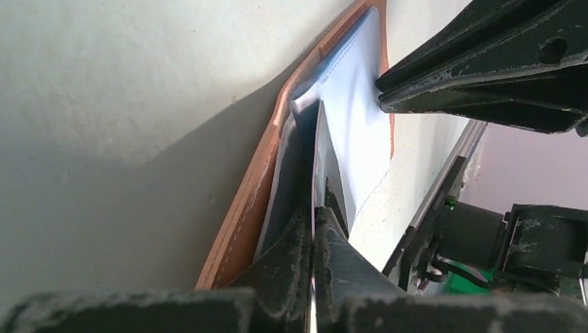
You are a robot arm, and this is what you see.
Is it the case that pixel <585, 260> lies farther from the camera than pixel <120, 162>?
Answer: Yes.
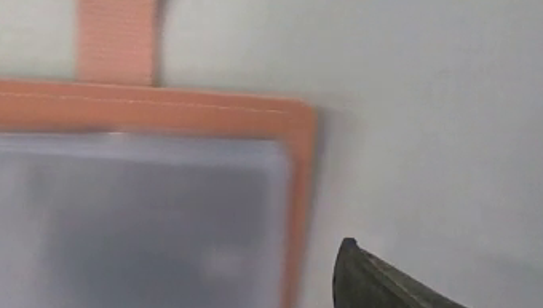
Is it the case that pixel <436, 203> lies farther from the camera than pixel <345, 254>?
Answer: Yes.
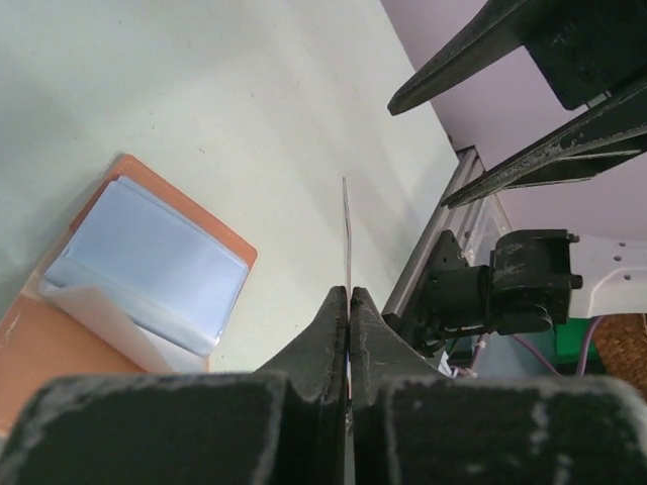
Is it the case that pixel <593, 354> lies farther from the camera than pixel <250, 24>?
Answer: Yes.
